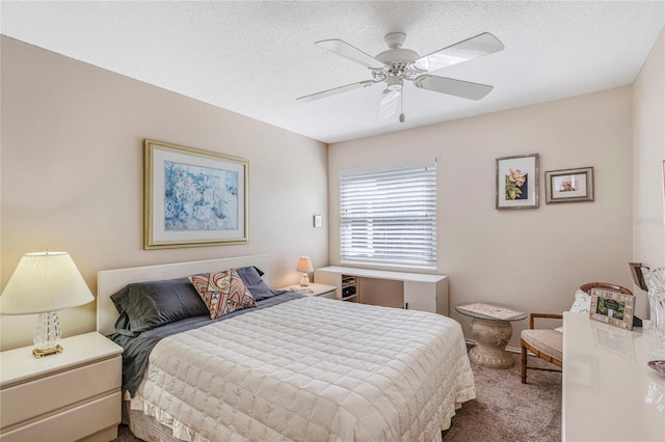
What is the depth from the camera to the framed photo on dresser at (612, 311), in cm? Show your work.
Opposite edges: (590, 304), (633, 313)
Real size across the line of sight ≈ 25.6 cm
Size in pixels = √((633 − 590)² + (313 − 304)²) = 44 px
Focal length ≈ 330 px
Distance from the camera = focal length × real size / size in pixels = 330 × 25.6 / 44 = 192.0 cm
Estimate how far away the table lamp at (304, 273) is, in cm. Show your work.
Opposite edges: (302, 256), (307, 286)
Real size across the line of sight ≈ 39.6 cm
Size in pixels = √((307 − 302)² + (286 − 256)²) = 30 px
Distance from the camera = focal length × real size / size in pixels = 330 × 39.6 / 30 = 435.6 cm
